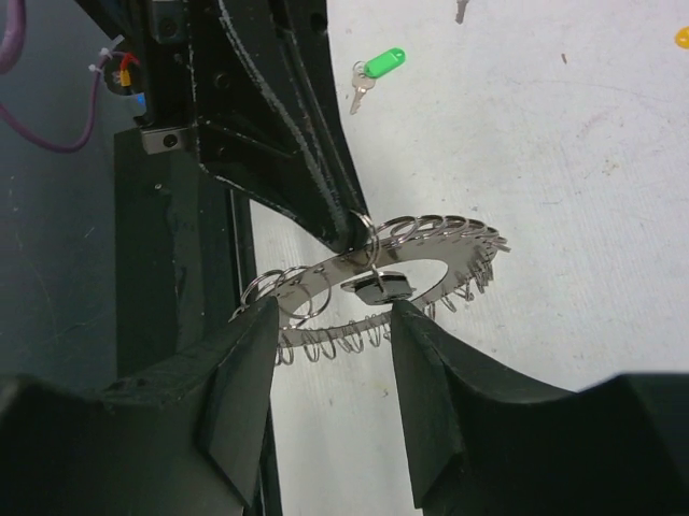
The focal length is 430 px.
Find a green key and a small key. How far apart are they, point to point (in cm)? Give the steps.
Green key: at (393, 58), depth ≈ 45.6 cm
Small key: at (362, 83), depth ≈ 45.9 cm
Gap in the image plane ≈ 4.2 cm
Depth gap = 45.9 - 45.6 = 0.3 cm
Total distance = sqrt(gap in the image plane^2 + depth gap^2) = sqrt(4.2^2 + 0.3^2) = 4.2 cm
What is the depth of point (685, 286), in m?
0.352
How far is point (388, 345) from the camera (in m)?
0.385
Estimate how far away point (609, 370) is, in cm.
34.7
